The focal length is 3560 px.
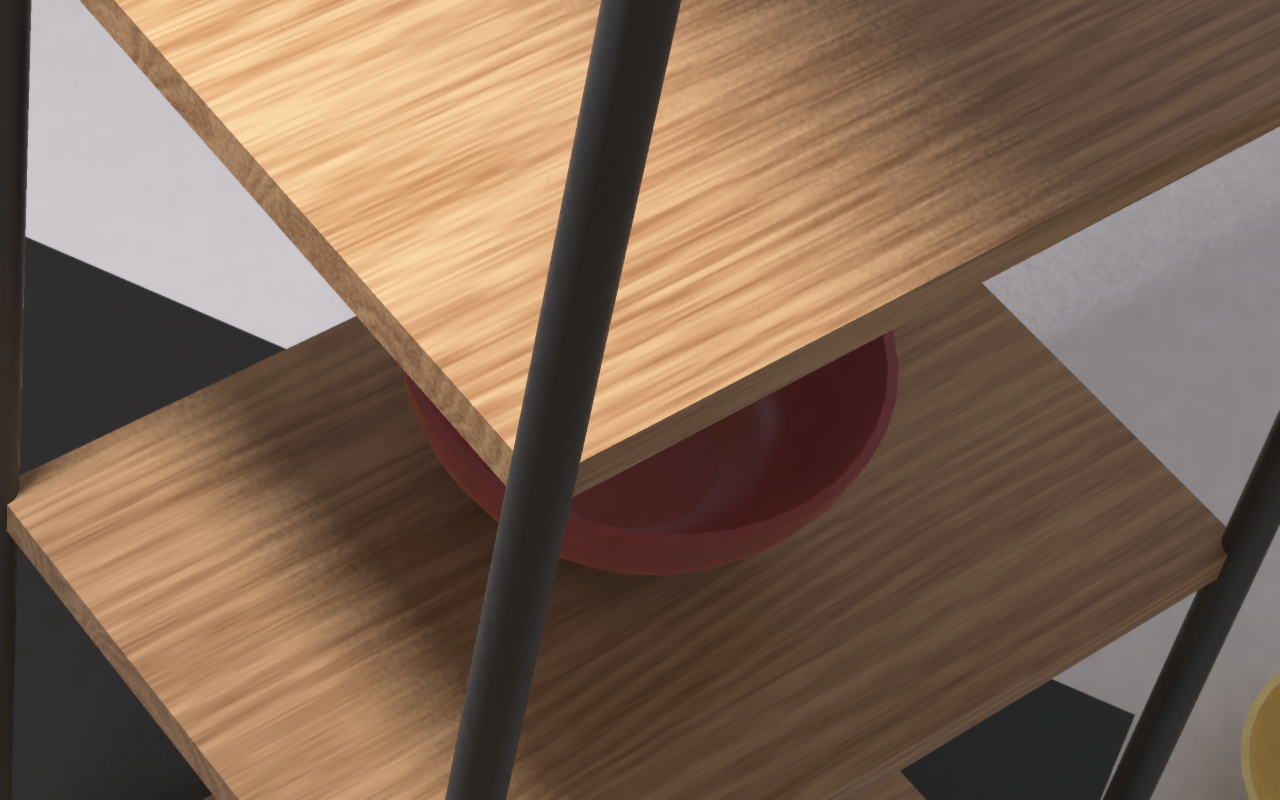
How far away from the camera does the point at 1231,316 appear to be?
142.6cm

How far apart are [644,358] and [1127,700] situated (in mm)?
590

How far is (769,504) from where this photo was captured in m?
1.003

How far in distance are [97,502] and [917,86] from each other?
0.961ft

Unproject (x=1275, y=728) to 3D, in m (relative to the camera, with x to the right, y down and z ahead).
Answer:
(0.227, 0.117, 1.272)

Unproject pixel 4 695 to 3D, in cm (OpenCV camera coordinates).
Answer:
(-18.7, 8.7, 105.0)

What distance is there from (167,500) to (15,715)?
25.9cm

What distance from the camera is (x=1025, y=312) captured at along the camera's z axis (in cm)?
141.1

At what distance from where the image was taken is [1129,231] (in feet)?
4.749

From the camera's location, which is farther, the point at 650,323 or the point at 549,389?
the point at 650,323

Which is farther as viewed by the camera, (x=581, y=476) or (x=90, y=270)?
(x=90, y=270)

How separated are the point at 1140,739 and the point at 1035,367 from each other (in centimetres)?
12.7

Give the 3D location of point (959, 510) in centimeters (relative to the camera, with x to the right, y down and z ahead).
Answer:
(9.2, 3.2, 102.9)

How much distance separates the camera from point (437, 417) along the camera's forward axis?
953mm

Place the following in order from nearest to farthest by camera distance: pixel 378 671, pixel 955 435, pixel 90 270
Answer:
1. pixel 378 671
2. pixel 955 435
3. pixel 90 270

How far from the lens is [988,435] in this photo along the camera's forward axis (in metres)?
1.048

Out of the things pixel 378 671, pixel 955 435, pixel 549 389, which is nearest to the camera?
pixel 549 389

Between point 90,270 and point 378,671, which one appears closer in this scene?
point 378,671

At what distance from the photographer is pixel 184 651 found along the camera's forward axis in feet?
3.141

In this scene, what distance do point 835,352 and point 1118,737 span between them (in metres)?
0.549

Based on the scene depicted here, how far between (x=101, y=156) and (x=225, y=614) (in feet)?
1.510

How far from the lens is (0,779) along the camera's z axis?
1.084 meters

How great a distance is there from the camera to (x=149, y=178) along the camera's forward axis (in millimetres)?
1386
